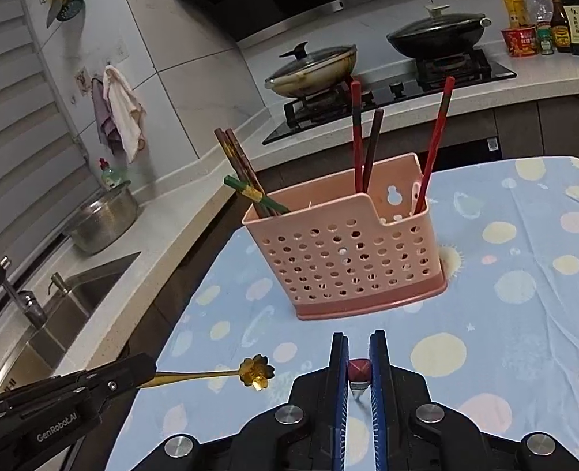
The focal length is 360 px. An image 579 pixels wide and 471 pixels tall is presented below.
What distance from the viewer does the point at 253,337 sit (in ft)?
1.446

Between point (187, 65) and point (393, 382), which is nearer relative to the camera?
point (393, 382)

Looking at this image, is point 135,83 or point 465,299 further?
point 135,83

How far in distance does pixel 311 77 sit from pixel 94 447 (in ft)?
3.422

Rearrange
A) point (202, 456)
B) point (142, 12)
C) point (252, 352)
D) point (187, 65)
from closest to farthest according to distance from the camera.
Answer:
point (202, 456) < point (252, 352) < point (142, 12) < point (187, 65)

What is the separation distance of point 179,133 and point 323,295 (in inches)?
31.90

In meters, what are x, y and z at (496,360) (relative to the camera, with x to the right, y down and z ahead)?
(0.180, 0.111, 0.264)

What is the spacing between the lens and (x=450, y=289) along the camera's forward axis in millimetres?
361

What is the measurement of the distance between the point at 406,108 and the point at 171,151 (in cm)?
69.8

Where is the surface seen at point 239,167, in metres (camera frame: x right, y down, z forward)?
(-0.058, -0.077, 0.402)

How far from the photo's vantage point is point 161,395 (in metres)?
0.423

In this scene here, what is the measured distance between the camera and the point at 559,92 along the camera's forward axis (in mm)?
624

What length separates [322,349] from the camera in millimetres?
375

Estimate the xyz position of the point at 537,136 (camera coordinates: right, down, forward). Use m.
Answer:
(0.605, -0.263, 0.716)

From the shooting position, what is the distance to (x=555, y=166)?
17.34 inches

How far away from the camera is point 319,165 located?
37.41 inches

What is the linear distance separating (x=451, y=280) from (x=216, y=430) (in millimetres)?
311

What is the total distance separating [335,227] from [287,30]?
1235 mm

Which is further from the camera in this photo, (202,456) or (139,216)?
(139,216)

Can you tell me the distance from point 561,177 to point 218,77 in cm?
114.6

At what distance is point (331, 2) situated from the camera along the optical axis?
1.115 metres

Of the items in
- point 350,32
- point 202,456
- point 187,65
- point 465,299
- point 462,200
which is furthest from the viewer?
point 350,32

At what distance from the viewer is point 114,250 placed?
2.914 ft
